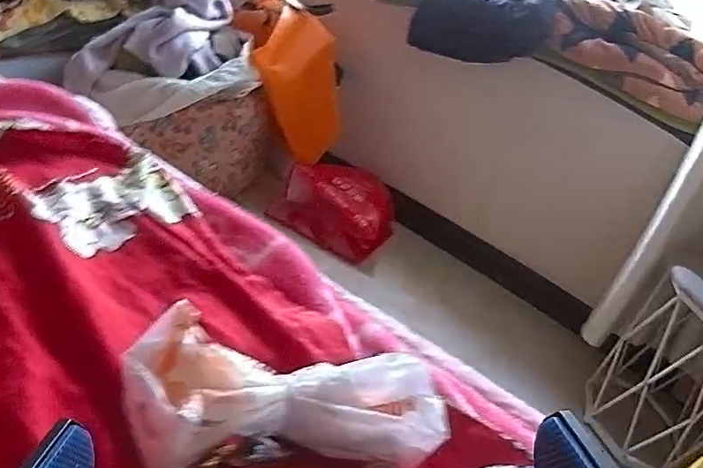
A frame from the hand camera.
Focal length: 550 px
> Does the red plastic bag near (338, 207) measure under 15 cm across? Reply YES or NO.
NO
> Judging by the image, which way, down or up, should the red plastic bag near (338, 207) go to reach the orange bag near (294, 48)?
Up
